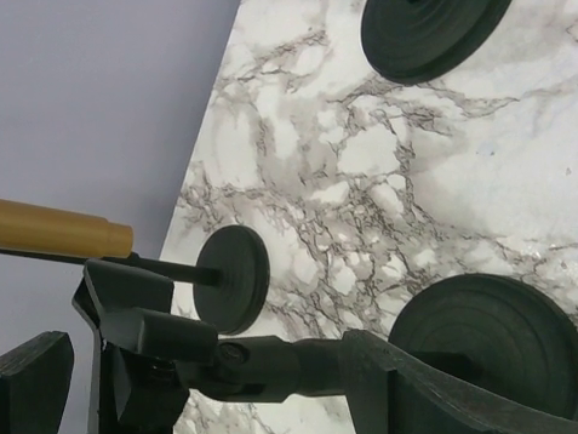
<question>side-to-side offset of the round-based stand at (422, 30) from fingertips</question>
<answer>14.0 cm to the right, roughly.</answer>
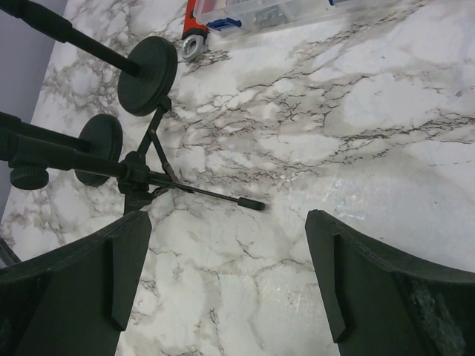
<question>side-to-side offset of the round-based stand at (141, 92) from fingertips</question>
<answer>11.8 cm to the left, roughly.</answer>
